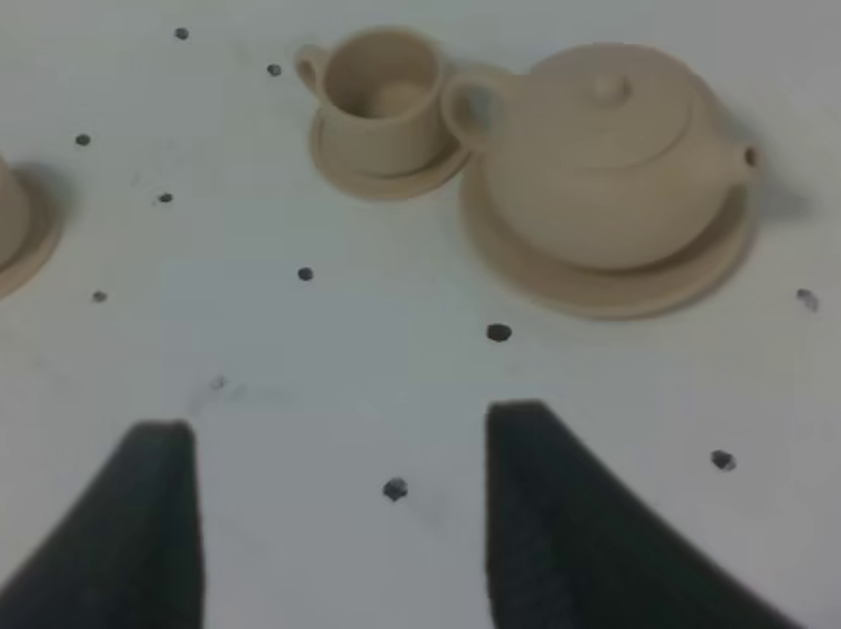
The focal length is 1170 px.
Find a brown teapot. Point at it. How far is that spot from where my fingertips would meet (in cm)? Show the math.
Where the fingertips would meet: pixel (313, 462), depth ≈ 12.0 cm
Brown teapot: pixel (612, 177), depth ≈ 40.0 cm
Forward = object depth - fingertip depth = 40.0 - 12.0 = 28.0 cm
Right of the fingertips ≈ 10.8 cm
Down from the fingertips ≈ -2.7 cm
Straight-line distance = √(forward² + right² + down²) = √(28.0² + 10.8² + (-2.7)²) = 30.1 cm
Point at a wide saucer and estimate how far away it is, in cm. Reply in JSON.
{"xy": [593, 289], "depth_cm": 43.4}
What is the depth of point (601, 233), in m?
0.409
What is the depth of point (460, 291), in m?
0.456
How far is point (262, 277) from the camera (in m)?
0.479
